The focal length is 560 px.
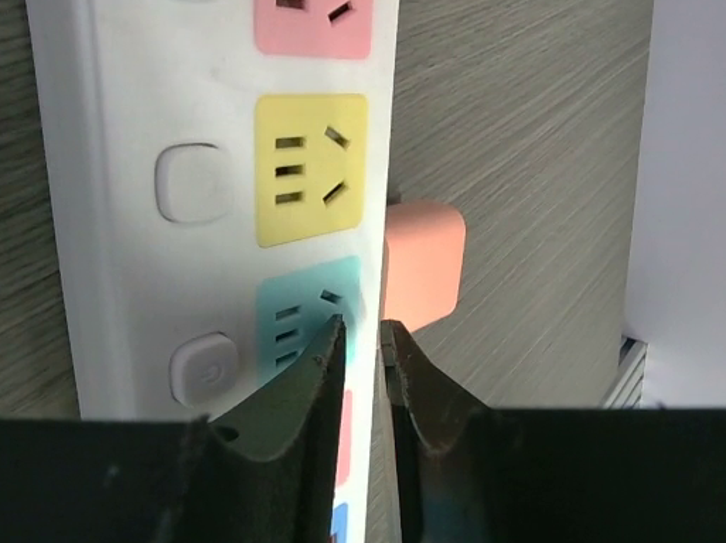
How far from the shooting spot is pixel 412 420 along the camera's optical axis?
79 mm

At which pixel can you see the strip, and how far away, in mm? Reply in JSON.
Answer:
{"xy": [102, 197], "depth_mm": 97}

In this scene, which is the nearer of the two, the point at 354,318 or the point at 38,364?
the point at 38,364

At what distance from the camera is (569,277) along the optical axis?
35.1 centimetres

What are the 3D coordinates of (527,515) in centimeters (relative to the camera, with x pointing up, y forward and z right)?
(-1.3, 3.1, 0.9)

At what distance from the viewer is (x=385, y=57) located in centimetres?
13.4

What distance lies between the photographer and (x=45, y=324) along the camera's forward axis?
0.414 ft

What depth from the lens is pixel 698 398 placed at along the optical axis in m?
0.557

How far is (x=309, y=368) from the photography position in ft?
0.340

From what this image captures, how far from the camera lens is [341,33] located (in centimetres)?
12.2

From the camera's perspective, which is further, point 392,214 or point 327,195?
point 392,214

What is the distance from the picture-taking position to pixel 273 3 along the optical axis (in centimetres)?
10.8

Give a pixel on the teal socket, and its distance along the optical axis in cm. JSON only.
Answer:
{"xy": [289, 316], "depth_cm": 13.6}

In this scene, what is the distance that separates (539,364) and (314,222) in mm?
264

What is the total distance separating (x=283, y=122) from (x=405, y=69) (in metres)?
0.085

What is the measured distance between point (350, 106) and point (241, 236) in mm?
40

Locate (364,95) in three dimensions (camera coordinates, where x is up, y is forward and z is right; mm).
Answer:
(42, 132, 0)

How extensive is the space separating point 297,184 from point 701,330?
0.513 meters

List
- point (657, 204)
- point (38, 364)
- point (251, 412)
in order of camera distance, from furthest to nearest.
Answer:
point (657, 204)
point (38, 364)
point (251, 412)
